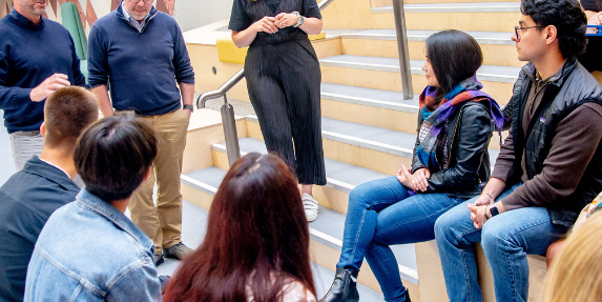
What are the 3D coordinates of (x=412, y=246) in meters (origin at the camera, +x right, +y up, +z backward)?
(0.52, -0.45, -3.36)

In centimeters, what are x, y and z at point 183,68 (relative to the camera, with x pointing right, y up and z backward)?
(-61, 43, -382)

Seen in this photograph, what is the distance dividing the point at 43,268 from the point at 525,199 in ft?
4.87

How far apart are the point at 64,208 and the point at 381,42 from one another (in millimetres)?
3717

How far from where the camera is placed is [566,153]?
2258 millimetres

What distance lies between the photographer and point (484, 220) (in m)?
2.39

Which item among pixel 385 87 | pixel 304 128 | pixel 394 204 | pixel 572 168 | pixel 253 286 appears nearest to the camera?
pixel 253 286

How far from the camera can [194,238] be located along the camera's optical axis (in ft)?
13.8

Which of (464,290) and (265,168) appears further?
(464,290)

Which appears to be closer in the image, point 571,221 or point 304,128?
point 571,221

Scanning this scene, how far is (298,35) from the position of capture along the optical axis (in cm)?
358

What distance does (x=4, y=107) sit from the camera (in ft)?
11.3

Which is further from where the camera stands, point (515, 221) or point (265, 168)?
point (515, 221)

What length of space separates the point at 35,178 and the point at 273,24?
1.56m

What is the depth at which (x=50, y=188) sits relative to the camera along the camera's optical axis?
2.19 metres

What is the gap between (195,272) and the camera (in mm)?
1431

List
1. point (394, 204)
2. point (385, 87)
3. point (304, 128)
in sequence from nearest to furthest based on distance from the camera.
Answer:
point (394, 204) → point (304, 128) → point (385, 87)

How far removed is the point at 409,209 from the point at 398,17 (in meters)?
2.00

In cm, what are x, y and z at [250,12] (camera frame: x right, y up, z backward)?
(-24, 68, -356)

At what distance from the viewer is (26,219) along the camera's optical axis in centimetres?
211

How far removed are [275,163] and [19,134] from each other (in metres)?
2.42

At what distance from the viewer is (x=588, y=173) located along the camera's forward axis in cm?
235

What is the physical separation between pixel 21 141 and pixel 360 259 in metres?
1.79
